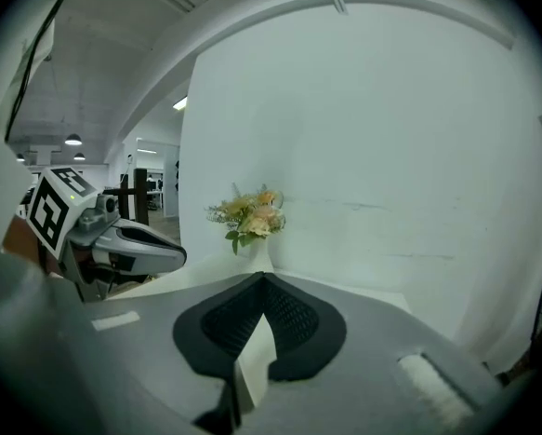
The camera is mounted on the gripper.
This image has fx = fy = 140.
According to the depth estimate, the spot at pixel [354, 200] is 0.409 m from the camera.
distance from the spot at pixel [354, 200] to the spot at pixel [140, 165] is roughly 5.101 m
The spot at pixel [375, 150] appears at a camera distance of 0.354 m.
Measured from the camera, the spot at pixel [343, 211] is 0.429 m away.
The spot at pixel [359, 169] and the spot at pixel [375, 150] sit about 0.082 m from each other.
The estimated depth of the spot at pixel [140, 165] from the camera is 3.049 m.
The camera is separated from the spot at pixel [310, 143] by 0.434 m.
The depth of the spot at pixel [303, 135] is 0.436 m.
